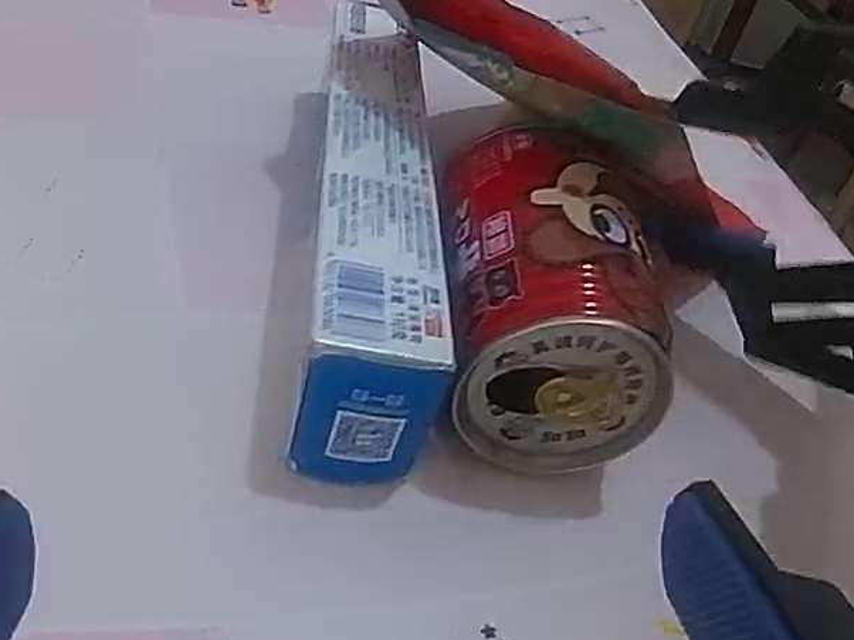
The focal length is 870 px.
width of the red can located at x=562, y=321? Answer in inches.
Probably around 2.1 inches.

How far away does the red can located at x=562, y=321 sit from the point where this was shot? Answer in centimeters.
20.6 centimeters from the camera.

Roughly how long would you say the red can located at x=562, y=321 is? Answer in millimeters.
Around 101 millimeters long.

